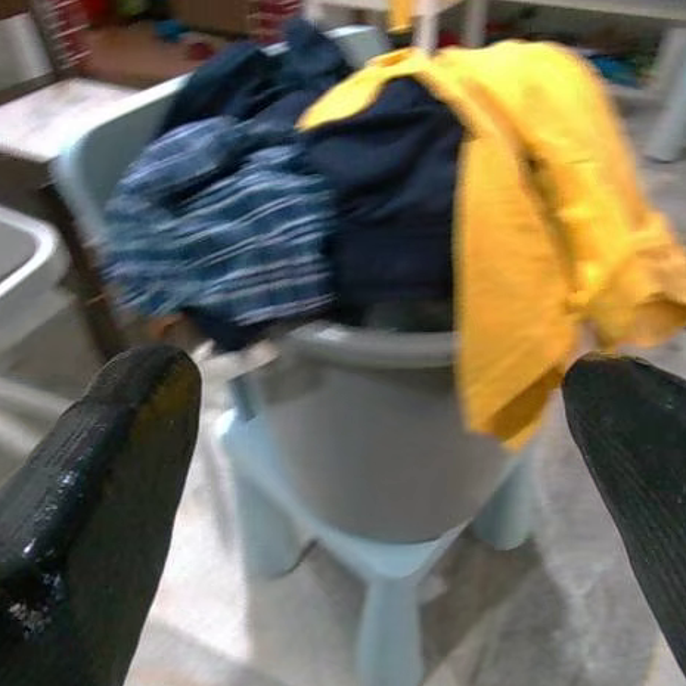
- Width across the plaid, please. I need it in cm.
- 13.3 cm or so.
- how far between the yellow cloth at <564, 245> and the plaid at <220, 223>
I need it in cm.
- About 19.6 cm, straight-line.
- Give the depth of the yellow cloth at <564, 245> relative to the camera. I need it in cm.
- Its depth is about 34.4 cm.
